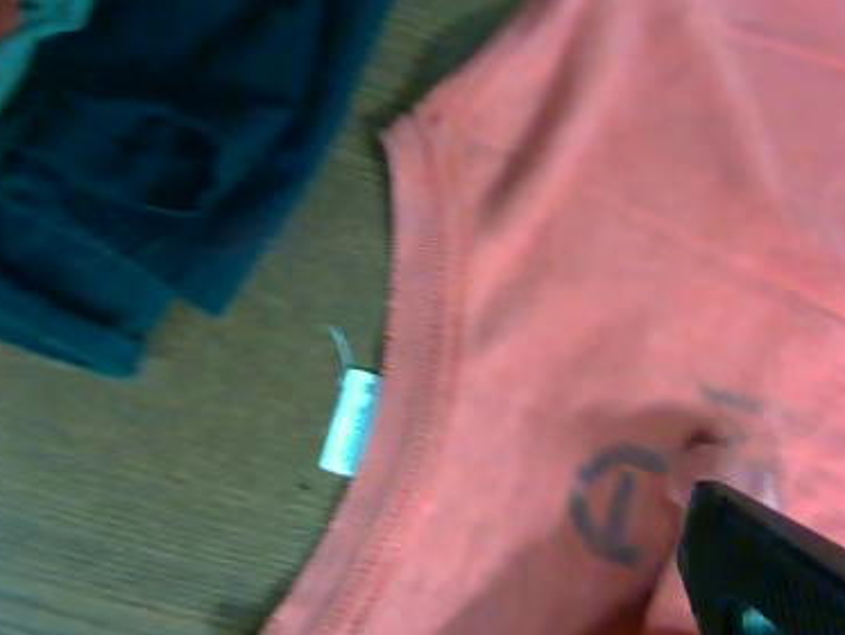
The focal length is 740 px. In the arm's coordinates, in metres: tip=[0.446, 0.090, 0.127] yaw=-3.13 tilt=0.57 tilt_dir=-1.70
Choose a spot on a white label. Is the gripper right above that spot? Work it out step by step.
White label: pixel (352, 425)
Where the gripper would land: (286, 419)
Gap right in the image ≈ 0.020 m
Gap up in the image ≈ -0.001 m
Image right, in the arm's axes = (cos(yaw), sin(yaw)) = (cos(-3.13), sin(-3.13)) = (-1.000, -0.012)
Image up, in the arm's axes = (-sin(yaw), cos(yaw)) = (0.012, -1.000)
Move = gap right × image right + gap up × image up = 0.020 × (-1.000, -0.012) + (-0.001) × (0.012, -1.000) = (-0.020, 0.001) m
New position = tip + move = (0.446, 0.090) + (-0.020, 0.001) = (0.426, 0.091) m
Distance to move = √((-0.020)² + 0.001²) = 0.02002 m
Lined up (within 0.02 m)? 0.02002 ≥ 0.02, so no
